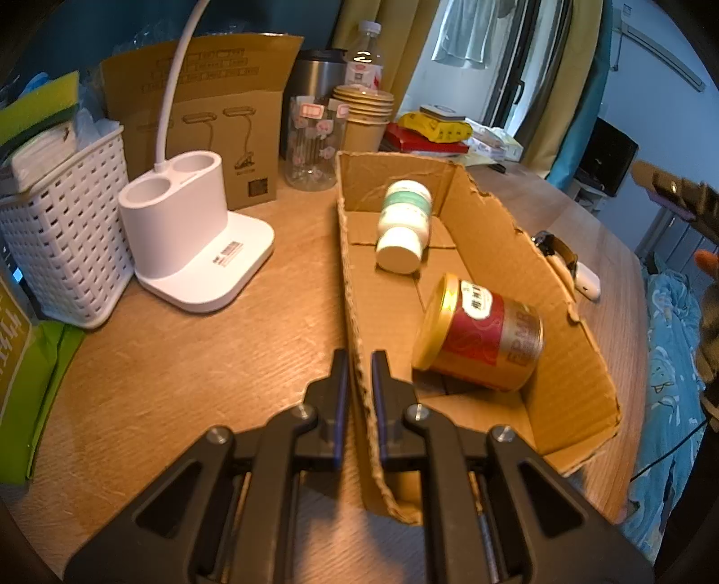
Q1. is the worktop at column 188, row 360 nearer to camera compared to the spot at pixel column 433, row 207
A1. yes

